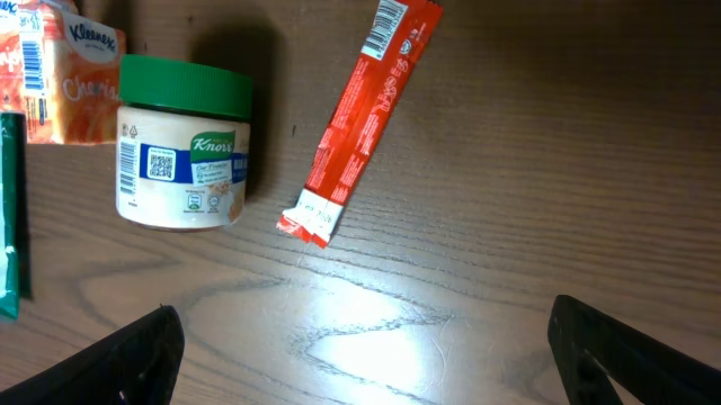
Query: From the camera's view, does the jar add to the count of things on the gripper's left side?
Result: Yes.
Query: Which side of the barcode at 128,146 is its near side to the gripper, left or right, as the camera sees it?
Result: Right.
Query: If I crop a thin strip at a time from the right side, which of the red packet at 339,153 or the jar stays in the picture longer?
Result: The jar.
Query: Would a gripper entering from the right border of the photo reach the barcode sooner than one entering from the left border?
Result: No.
